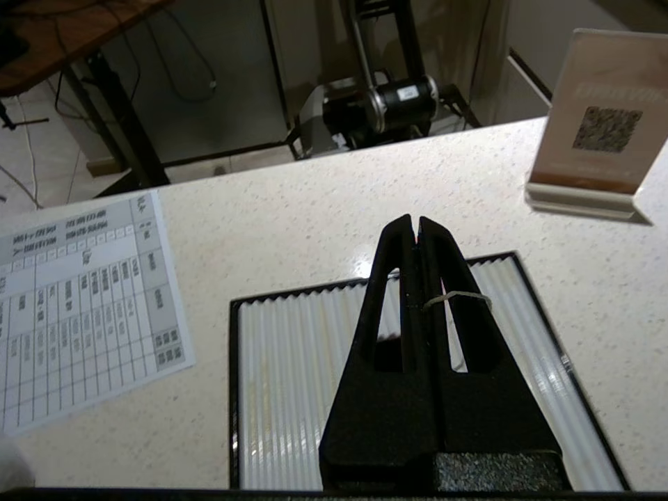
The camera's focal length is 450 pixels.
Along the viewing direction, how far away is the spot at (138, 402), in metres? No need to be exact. 0.34 metres.
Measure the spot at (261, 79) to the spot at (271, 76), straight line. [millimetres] 42 millimetres.
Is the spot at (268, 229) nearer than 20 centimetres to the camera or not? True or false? False.
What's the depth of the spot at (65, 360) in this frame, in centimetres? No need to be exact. 37 centimetres.
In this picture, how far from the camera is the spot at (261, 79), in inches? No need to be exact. 69 inches.
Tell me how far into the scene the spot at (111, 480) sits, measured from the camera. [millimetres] 307 millimetres.
